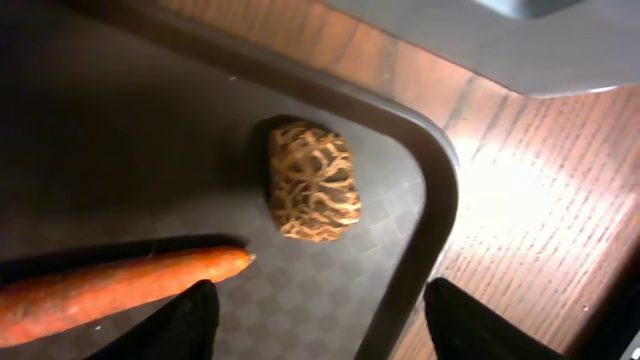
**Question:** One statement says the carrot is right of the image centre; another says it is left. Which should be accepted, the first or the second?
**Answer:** the second

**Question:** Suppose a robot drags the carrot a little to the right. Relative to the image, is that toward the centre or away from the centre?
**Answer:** toward the centre

